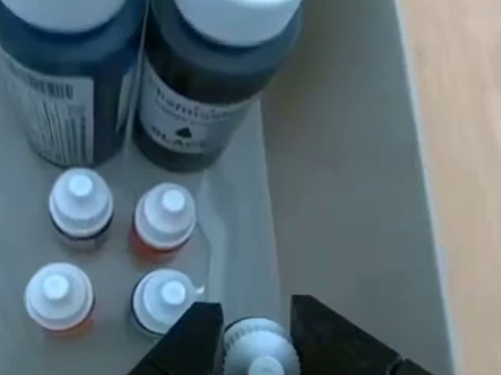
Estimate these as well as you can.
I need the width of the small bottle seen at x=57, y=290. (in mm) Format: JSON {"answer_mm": 17}
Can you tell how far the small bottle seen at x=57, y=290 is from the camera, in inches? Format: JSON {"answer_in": 5.0}
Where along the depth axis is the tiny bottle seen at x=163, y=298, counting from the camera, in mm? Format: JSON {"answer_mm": 140}
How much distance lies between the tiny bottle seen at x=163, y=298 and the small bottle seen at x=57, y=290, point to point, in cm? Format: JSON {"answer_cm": 2.8}
